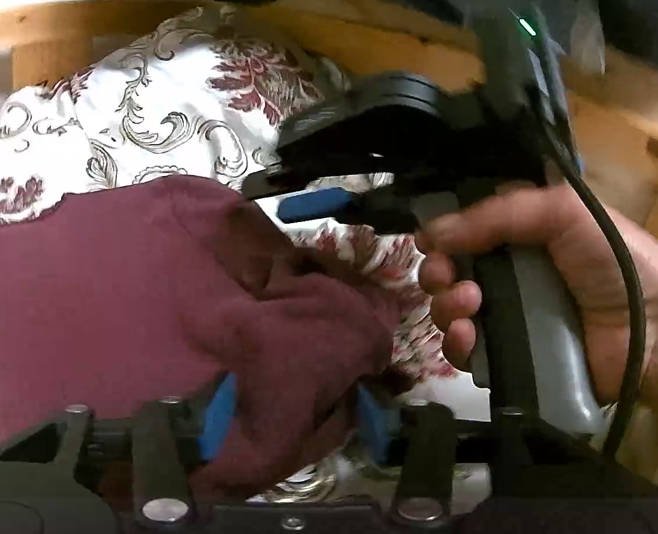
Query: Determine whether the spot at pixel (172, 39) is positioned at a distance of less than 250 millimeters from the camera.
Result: Nope
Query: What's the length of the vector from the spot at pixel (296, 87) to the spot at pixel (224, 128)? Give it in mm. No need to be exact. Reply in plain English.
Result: The direct distance between the spot at pixel (296, 87) and the spot at pixel (224, 128) works out to 132 millimeters.
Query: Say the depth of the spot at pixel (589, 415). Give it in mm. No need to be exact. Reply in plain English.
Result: The spot at pixel (589, 415) sits 132 millimeters from the camera.
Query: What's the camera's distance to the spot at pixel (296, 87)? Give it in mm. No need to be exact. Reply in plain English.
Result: Seen from the camera, the spot at pixel (296, 87) lies at a depth of 481 millimeters.
